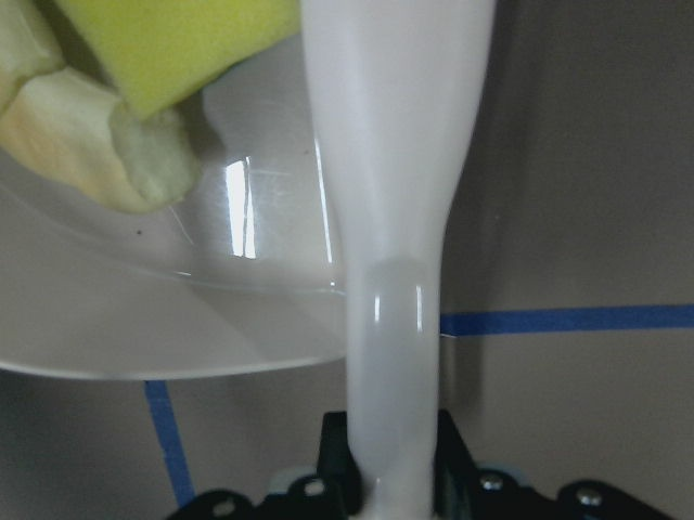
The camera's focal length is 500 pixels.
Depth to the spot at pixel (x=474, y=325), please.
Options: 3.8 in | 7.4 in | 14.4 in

7.4 in

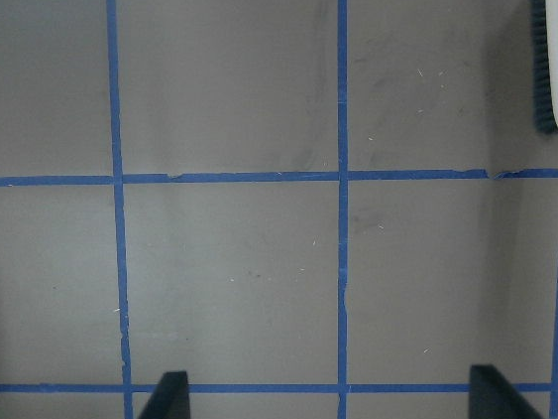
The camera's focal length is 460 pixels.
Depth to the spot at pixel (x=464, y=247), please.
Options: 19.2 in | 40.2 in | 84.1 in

19.2 in

